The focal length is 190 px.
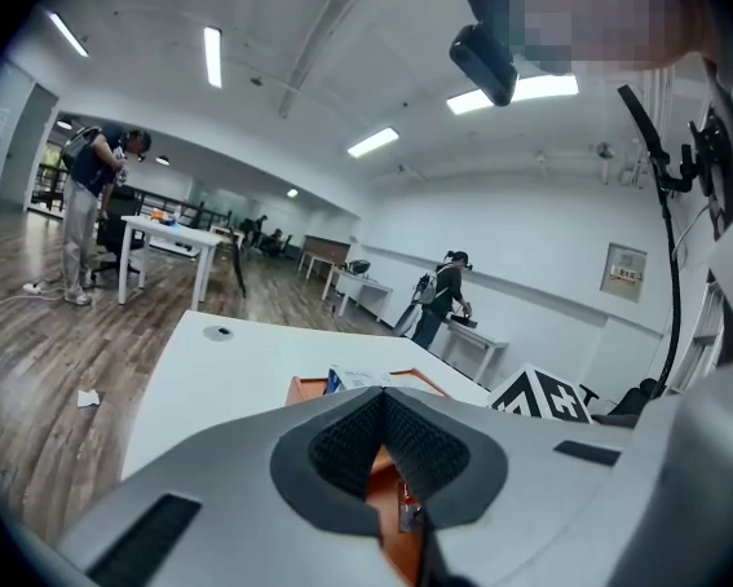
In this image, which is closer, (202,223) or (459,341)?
(459,341)

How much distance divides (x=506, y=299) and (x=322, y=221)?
204.98 inches

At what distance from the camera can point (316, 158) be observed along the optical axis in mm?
3691

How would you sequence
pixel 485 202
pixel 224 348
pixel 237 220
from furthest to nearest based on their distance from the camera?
pixel 237 220 > pixel 485 202 > pixel 224 348

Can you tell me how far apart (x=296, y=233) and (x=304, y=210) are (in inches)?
29.60

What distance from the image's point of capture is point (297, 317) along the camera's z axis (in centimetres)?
259.5

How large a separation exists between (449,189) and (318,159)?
280.7 cm

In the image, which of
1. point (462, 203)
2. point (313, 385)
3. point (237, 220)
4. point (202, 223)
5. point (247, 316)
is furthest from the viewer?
point (237, 220)

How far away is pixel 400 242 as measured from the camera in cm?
373.1

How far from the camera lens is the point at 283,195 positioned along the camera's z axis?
5187mm

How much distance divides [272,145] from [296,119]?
2.368ft

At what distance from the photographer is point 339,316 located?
3.302 metres

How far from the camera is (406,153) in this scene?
3081 mm

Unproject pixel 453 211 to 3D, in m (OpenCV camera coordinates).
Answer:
(1.396, -1.346, 2.869)

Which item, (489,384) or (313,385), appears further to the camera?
(489,384)

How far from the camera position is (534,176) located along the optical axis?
185.7cm

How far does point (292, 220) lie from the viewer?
220.25 inches

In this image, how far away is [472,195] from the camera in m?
2.614

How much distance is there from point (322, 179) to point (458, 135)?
2.882 meters

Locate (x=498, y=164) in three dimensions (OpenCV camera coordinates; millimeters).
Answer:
(1870, -1870, 2159)

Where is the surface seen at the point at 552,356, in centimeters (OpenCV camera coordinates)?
(205.6, 71.2, 159.2)

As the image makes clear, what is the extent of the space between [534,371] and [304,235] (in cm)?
645.1

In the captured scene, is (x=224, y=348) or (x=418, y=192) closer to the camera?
(x=224, y=348)
